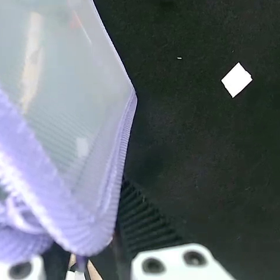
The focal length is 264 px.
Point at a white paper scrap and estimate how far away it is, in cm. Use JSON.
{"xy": [236, 79], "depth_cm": 25.1}
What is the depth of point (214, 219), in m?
0.280
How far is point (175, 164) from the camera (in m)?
0.267
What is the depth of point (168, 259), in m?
0.071
